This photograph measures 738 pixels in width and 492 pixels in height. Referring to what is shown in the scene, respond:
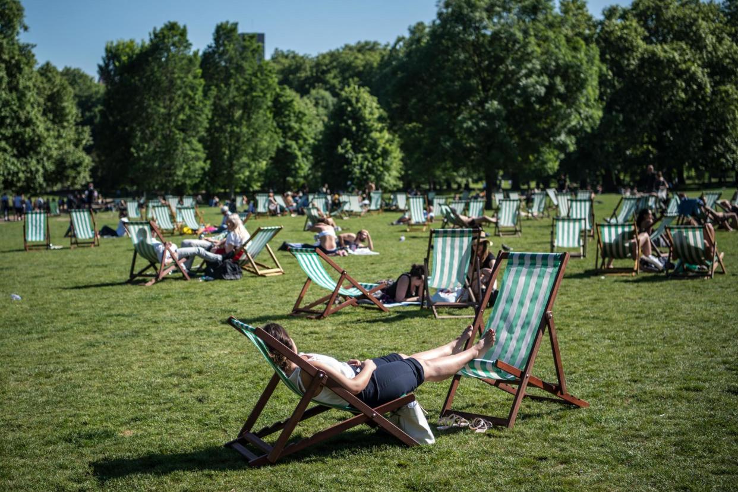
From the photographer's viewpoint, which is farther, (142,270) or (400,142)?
(400,142)

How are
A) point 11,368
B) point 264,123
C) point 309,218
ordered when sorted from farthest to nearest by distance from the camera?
point 264,123
point 309,218
point 11,368

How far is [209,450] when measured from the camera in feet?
15.1

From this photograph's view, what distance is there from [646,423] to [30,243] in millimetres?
20467

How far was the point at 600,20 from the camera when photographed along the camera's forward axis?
50500 mm

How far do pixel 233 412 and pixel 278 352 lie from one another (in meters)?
1.30

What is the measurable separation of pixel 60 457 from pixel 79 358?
110 inches

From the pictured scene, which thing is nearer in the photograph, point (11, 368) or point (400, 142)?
point (11, 368)

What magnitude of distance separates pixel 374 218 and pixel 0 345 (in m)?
21.5

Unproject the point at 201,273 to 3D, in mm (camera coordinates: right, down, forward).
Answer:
(-3253, 526, 13227)

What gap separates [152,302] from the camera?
34.1ft

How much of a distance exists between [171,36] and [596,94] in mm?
29170

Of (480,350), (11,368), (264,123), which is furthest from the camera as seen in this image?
(264,123)

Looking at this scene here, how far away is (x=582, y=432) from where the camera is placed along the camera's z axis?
466 cm

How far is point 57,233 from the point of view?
25.3m

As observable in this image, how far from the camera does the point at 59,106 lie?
51312mm

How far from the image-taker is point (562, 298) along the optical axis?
982 centimetres

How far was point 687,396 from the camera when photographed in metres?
5.26

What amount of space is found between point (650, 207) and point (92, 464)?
18.3 metres

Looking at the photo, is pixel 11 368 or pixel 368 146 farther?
pixel 368 146

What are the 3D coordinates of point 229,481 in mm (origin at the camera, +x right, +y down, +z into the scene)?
(-843, 1425, 4113)

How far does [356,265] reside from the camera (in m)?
13.9

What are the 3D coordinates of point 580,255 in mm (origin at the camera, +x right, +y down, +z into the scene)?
(4400, 204, 14164)
